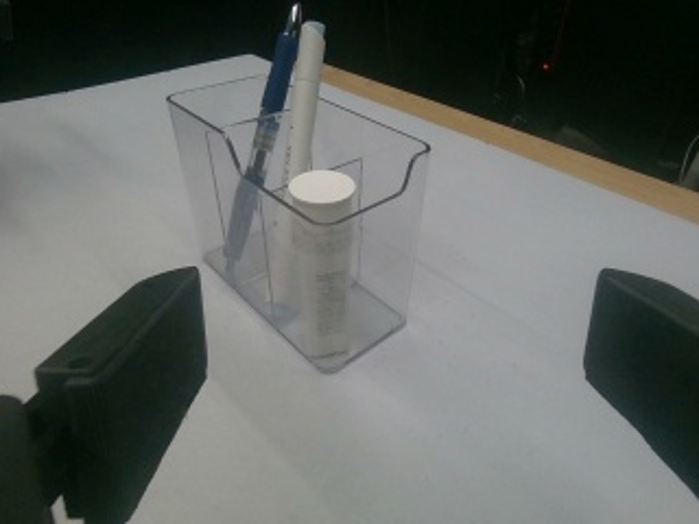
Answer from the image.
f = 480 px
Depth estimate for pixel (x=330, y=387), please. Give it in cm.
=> 22.0 centimeters
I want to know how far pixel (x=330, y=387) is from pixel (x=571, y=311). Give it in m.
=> 0.145 meters
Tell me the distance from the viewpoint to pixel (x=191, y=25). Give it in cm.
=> 102.4 centimeters
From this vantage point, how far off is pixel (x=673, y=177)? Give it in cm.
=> 173.0 centimeters
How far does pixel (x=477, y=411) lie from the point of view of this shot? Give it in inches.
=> 8.4 inches
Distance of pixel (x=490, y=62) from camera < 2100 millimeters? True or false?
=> true
